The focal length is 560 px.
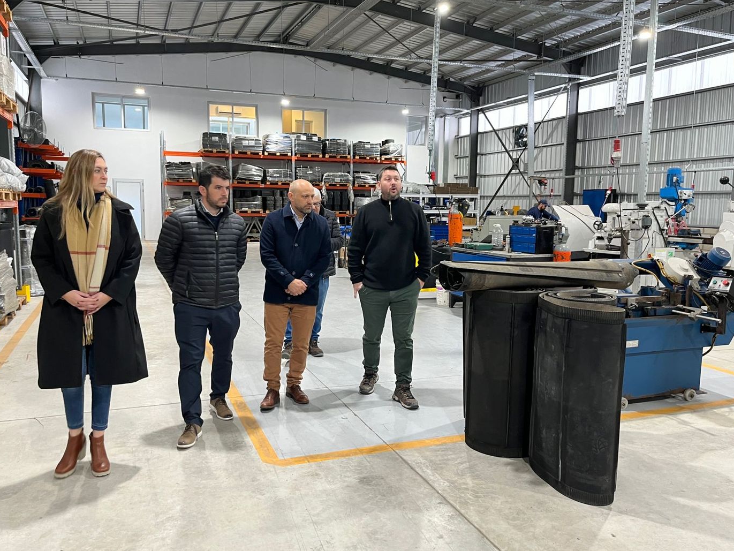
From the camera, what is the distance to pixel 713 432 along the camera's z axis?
4.13 meters

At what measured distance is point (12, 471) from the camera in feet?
10.6

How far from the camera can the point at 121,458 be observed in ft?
11.3

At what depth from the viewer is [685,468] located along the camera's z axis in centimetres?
352

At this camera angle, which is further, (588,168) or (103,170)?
(588,168)

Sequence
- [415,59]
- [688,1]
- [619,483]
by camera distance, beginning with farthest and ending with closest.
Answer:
[415,59]
[688,1]
[619,483]

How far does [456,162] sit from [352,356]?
70.6ft

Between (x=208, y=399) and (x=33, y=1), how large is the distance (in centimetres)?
1462

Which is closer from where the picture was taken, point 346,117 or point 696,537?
point 696,537

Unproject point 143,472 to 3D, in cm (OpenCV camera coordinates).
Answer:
(-131, 116, 326)

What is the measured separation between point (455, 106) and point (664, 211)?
62.5 ft

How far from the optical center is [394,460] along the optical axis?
11.5ft

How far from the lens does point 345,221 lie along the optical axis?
2058cm

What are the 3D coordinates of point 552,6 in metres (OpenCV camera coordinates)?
(4.60, -6.66, 13.90)

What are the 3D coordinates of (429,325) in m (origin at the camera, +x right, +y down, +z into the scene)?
(0.84, 0.68, 7.53)

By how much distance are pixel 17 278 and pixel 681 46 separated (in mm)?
17561

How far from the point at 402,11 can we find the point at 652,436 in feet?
51.0

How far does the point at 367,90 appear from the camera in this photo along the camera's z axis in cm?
2305

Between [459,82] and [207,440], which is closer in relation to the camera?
[207,440]

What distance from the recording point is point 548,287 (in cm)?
364

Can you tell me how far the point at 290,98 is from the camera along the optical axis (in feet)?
71.4

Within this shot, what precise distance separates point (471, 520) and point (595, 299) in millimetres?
1411

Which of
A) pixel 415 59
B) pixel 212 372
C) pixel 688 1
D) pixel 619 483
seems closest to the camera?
pixel 619 483
